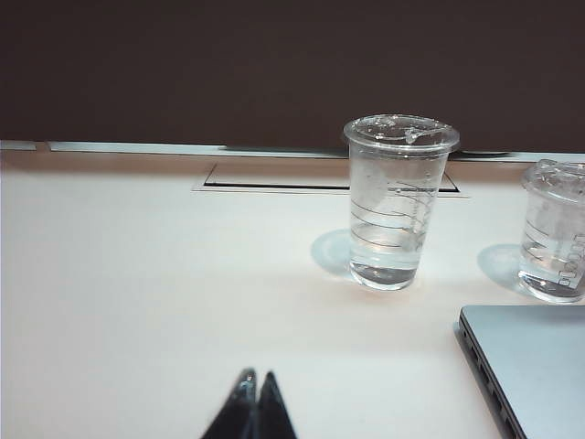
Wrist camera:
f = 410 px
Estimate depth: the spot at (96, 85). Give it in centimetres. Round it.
66 cm
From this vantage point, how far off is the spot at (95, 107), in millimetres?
674 mm
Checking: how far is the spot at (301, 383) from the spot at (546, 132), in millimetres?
624 mm
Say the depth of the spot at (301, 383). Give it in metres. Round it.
0.30 m
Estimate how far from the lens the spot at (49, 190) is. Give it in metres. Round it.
0.59 m
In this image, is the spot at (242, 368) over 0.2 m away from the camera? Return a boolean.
True
